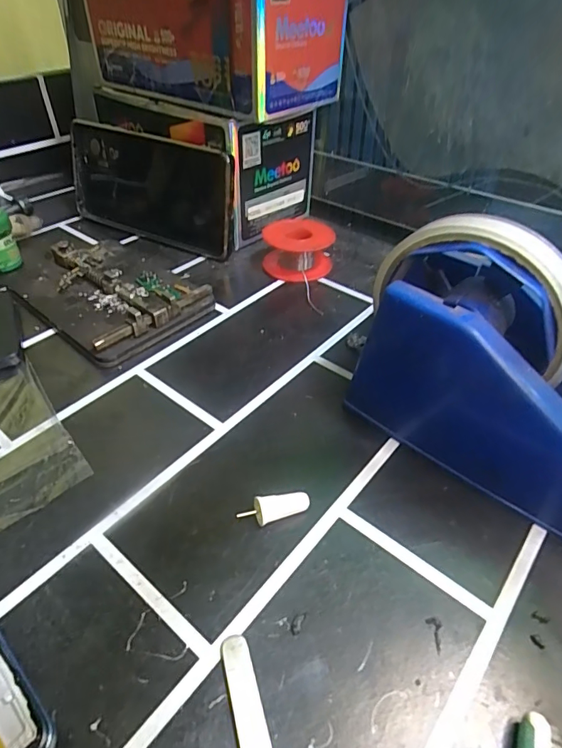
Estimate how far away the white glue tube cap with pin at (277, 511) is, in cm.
19.5
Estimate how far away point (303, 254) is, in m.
0.334
